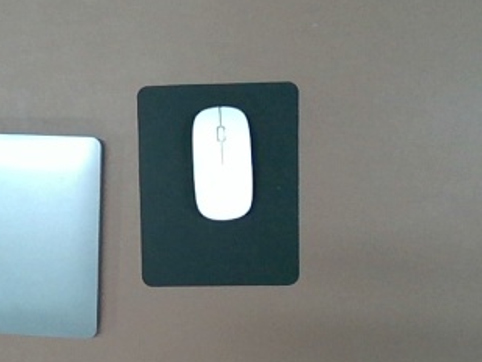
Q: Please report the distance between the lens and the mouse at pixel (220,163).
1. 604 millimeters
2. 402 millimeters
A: 1. 604 millimeters
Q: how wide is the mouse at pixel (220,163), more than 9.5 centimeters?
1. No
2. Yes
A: 1. No
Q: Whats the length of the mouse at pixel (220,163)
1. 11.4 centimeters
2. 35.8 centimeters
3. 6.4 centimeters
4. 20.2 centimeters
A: 1. 11.4 centimeters
